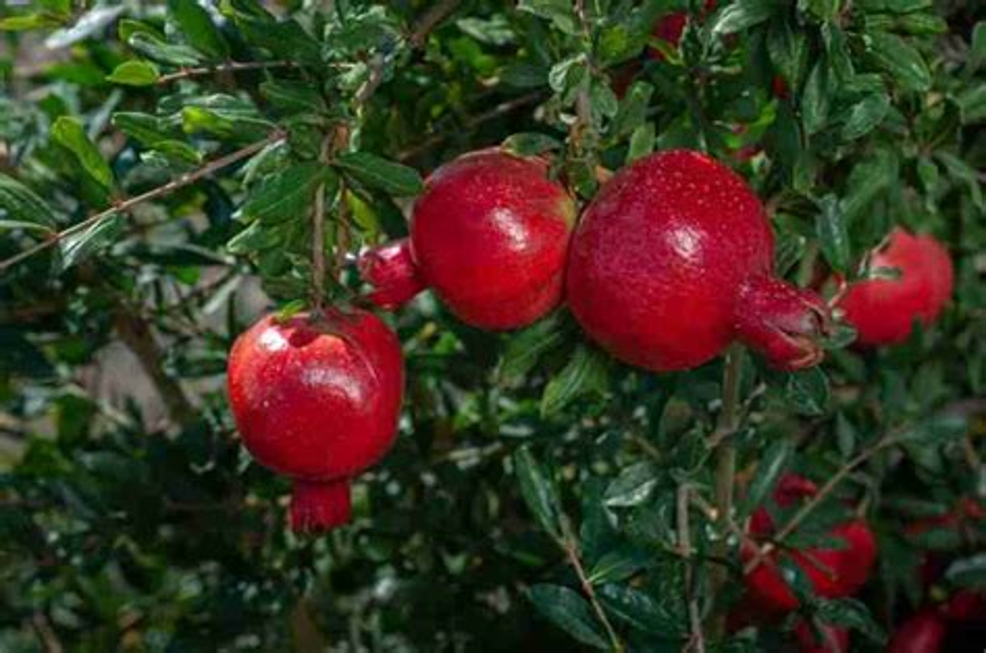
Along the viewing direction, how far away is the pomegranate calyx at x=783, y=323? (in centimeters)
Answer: 89.0 cm
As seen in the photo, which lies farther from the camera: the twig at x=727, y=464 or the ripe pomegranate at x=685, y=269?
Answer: The twig
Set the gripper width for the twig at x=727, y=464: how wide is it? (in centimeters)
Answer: 0.8 cm
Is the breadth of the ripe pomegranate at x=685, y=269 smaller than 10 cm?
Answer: Yes
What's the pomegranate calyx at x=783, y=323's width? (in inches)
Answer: 1.1 in
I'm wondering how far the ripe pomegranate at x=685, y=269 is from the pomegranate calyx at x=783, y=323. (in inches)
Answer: 1.6 in
